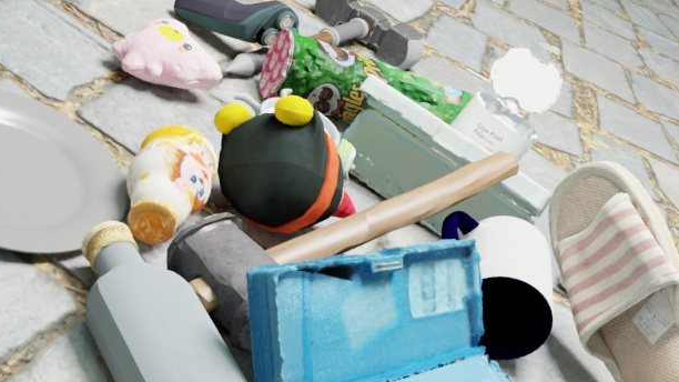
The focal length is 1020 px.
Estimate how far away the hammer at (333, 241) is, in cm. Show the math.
Edge pixels: (198, 296), (515, 161)
Actual size across the view: about 26.1 cm
Apparent size = sqrt((515 - 198)^2 + (296 - 161)^2) = 345 px
Distance from the camera = focal length * actual size / apparent size = 1020 * 26.1 / 345 = 77.2 cm
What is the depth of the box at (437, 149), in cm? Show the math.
Edge pixels: (362, 90), (545, 207)
Actual size across the view: about 20.0 cm
Apparent size = sqrt((545 - 362)^2 + (207 - 90)^2) = 217 px
Distance from the camera = focal length * actual size / apparent size = 1020 * 20.0 / 217 = 94.0 cm
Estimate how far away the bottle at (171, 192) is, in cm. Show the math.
Edge pixels: (166, 125), (166, 241)
Actual size across the view: about 8.7 cm
Apparent size = 241 - 125 = 116 px
Distance from the camera = focal length * actual size / apparent size = 1020 * 8.7 / 116 = 76.5 cm
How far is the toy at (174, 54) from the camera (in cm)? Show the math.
Edge pixels: (114, 55), (211, 55)
Actual size across the view: about 9.1 cm
Apparent size = 211 - 114 = 97 px
Distance from the camera = focal length * actual size / apparent size = 1020 * 9.1 / 97 = 95.7 cm
